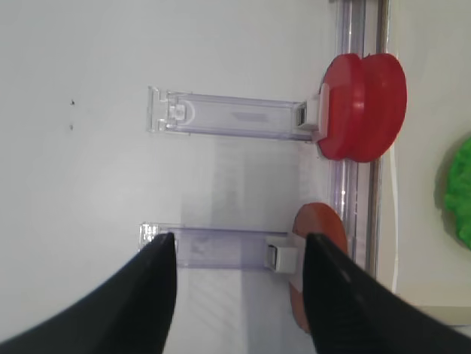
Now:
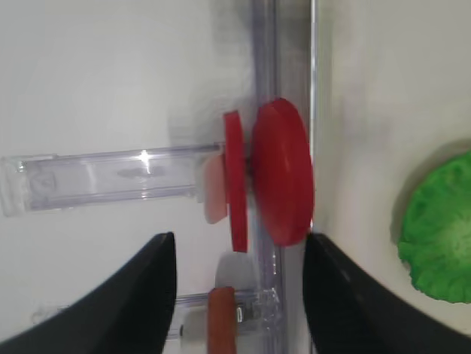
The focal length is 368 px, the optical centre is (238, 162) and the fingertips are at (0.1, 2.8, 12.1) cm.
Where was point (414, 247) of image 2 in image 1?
[456, 200]
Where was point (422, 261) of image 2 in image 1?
[463, 214]
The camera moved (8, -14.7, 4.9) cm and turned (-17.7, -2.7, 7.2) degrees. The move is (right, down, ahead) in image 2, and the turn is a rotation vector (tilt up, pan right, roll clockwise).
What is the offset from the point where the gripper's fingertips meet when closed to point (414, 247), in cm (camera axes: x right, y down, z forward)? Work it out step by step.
In image 1: (456, 200)
Lens distortion: small
With the camera's turn undone = (456, 200) rotated by (17.7, 2.7, -7.2) degrees = (483, 54)
Shift in y = 54 - 247 = -193 px
Pixels from centre = 54 - 162 = -108 px
Depth = (focal length * move down - pixels from centre * move ahead) / shift = (368 * (-14.7) - (-108) * 4.9) / (-193) = (-5409.6 - (-529.2)) / (-193) = -4880.4 / (-193) = 25.3 cm
Right of the camera = (x - centre x) * depth / focal length = (414 - 238) * 25.3 / 368 = 12.1 cm
Down from the camera = (y - centre y) * depth / focal length = (247 - 162) * 25.3 / 368 = 5.8 cm
Offset = (right, down, depth) - fingertips = (12.1, 5.8, 25.3) - (0.1, 2.8, 12.1) = (12.0, 3.0, 13.2) cm
If I closed now, would that point be between the fingertips? no
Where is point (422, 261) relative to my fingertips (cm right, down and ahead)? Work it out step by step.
In image 1: (463, 214)
Lens distortion: small
With the camera's turn undone = (463, 214) rotated by (17.7, 2.7, -7.2) degrees = (489, 68)
Shift in y = 68 - 261 = -193 px
Pixels from centre = 68 - 162 = -94 px
Depth = (focal length * move down - pixels from centre * move ahead) / shift = (368 * (-14.7) - (-94) * 4.9) / (-193) = (-5409.6 - (-460.6)) / (-193) = -4949 / (-193) = 25.6 cm
Right of the camera = (x - centre x) * depth / focal length = (422 - 238) * 25.6 / 368 = 12.8 cm
Down from the camera = (y - centre y) * depth / focal length = (261 - 162) * 25.6 / 368 = 6.9 cm
Offset = (right, down, depth) - fingertips = (12.8, 6.9, 25.6) - (0.1, 2.8, 12.1) = (12.7, 4.1, 13.5) cm
If I closed now, would that point be between the fingertips? no
